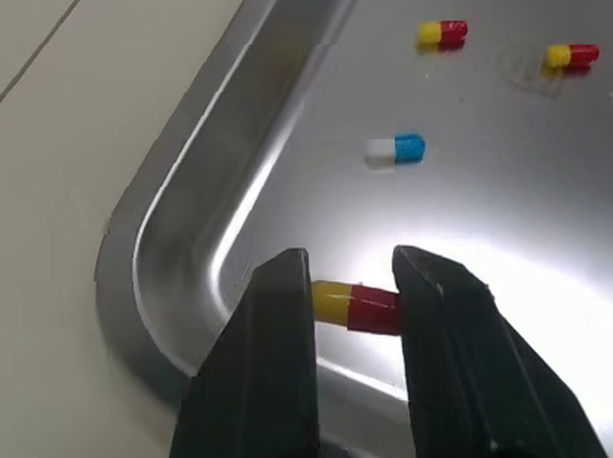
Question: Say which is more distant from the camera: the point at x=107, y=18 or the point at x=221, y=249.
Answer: the point at x=107, y=18

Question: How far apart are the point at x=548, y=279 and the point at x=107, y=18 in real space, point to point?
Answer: 188 millimetres

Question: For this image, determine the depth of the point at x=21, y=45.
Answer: 225 millimetres

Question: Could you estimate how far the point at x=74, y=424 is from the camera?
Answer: 157 millimetres

